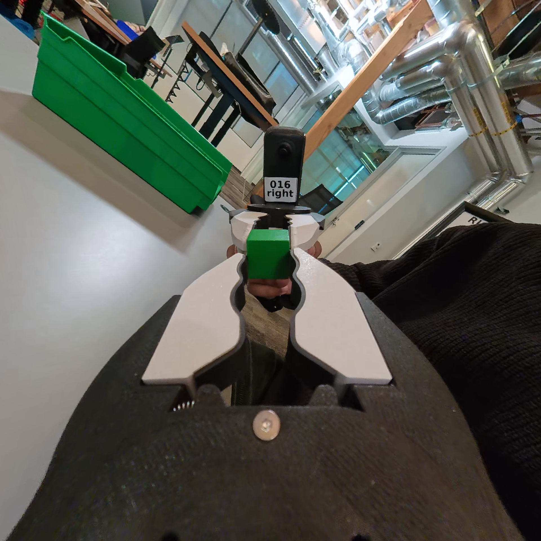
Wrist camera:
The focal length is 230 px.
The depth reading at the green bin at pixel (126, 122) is 13.6 in.
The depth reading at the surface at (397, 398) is 2.3 in.
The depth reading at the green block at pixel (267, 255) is 5.3 in.
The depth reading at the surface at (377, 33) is 118.5 in.
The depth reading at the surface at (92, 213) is 9.8 in.
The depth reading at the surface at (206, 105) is 109.1 in.
